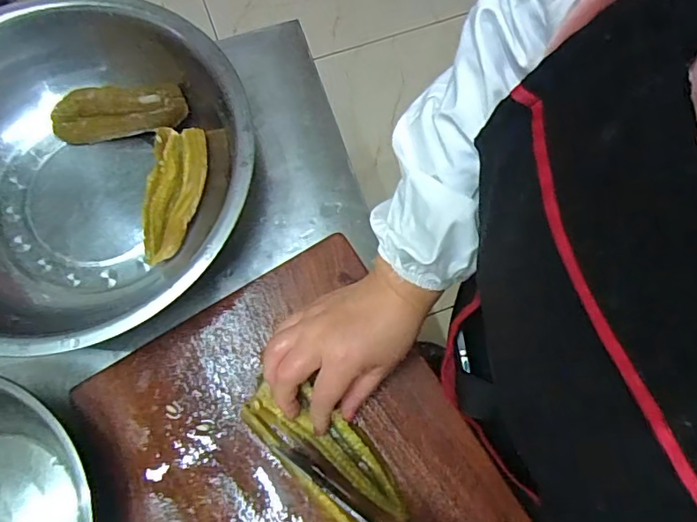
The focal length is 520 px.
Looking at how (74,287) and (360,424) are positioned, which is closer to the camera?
(360,424)

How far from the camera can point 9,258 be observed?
1.644ft

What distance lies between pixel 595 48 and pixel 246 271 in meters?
0.384

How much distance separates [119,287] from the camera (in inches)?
19.70

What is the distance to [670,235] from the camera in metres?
0.151

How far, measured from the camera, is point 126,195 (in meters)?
0.527

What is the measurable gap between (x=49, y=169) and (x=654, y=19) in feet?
1.800

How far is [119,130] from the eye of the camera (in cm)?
52.9

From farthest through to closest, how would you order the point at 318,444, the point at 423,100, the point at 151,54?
the point at 151,54, the point at 318,444, the point at 423,100

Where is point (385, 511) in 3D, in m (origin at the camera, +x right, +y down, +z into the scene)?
(0.030, 0.198, 0.412)

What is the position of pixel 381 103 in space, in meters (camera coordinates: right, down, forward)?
(0.090, -0.431, 1.432)

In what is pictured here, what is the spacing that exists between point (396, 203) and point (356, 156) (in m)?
1.005

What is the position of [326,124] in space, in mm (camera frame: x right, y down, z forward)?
(-24, -145, 559)

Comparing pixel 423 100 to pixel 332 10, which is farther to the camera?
pixel 332 10

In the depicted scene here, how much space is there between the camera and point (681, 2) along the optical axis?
149mm

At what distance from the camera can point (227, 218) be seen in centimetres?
43.6

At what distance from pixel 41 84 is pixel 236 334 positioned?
1.030ft

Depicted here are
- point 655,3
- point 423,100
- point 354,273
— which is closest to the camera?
point 655,3

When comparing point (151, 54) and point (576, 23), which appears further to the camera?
point (151, 54)

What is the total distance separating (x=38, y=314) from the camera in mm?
459

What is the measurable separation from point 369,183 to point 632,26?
4.020ft

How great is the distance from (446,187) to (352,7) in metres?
1.412

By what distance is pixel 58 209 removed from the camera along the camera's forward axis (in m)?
0.523
